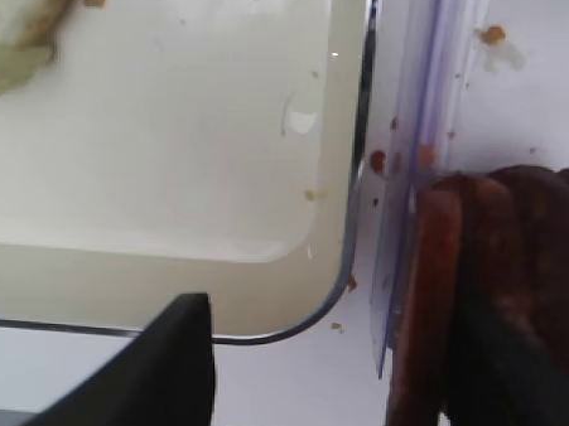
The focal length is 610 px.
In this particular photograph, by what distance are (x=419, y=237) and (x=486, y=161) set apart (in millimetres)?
59

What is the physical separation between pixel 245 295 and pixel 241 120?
1.98 inches

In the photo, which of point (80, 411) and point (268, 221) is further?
point (268, 221)

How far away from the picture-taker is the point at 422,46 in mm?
154

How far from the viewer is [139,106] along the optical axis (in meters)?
0.168

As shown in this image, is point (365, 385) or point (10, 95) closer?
point (10, 95)

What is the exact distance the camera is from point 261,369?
0.210 meters

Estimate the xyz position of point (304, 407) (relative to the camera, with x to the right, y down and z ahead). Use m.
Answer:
(0.007, 0.066, 0.216)

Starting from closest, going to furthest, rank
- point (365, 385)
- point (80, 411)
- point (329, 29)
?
1. point (80, 411)
2. point (329, 29)
3. point (365, 385)

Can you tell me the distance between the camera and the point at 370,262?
187mm

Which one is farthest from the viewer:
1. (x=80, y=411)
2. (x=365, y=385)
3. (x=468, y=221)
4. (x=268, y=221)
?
(x=365, y=385)

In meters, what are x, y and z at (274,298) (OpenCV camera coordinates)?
(-0.003, 0.024, 0.176)

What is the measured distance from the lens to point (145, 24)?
6.20 inches

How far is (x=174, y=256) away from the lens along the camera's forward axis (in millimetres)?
189

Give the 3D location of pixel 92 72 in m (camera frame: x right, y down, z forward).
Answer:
(-0.050, -0.037, 0.165)

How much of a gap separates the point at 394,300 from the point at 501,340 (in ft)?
0.307

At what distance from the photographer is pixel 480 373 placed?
0.097 meters

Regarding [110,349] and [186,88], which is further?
[110,349]

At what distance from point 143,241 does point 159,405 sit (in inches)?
3.96

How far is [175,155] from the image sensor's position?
0.174 metres

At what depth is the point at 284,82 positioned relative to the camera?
6.32 inches

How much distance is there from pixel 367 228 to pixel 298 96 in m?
0.045

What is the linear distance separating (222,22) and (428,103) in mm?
58
